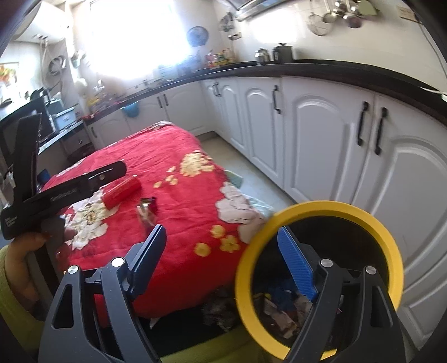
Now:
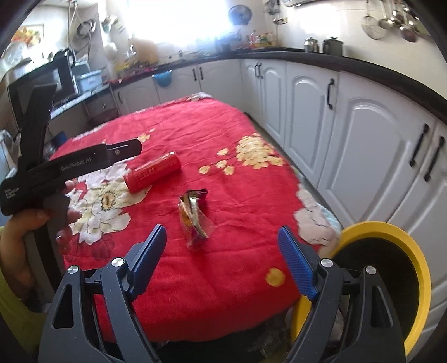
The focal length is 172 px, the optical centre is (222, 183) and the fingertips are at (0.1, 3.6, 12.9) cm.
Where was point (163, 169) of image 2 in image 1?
[127, 188]
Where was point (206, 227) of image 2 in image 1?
[154, 222]
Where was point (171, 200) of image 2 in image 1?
[135, 209]
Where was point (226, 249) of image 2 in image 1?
[168, 234]
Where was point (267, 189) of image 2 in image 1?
[198, 189]
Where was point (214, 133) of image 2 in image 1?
[167, 155]
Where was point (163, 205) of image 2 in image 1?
[129, 213]
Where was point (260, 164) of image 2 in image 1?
[195, 173]
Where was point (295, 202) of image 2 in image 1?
[218, 195]
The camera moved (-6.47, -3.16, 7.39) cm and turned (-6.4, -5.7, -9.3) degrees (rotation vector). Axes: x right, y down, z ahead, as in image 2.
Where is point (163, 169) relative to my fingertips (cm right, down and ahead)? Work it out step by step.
In image 1: (127, 188)
Lens distortion: too large to triangulate
Depth by eye ≈ 24.7 cm
Right of the camera ≈ -8.9 cm
Down from the camera ≈ -2.1 cm
Offset = (right, down, depth) − fingertips = (-8.9, -2.1, 24.7) − (0.1, 3.6, 12.9) = (-9.0, -5.7, 11.8) cm
Would closing now pinch that exact spot? no
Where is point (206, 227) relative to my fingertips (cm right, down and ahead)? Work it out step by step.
In image 1: (154, 222)
Lens distortion: too large to triangulate
Depth by eye ≈ 15.8 cm
Right of the camera ≈ -1.5 cm
Down from the camera ≈ 4.2 cm
Offset = (right, down, depth) − fingertips = (-1.5, 4.2, 15.8) − (0.1, 3.6, 12.9) = (-1.6, 0.6, 2.9) cm
Would closing now pinch that exact spot? no
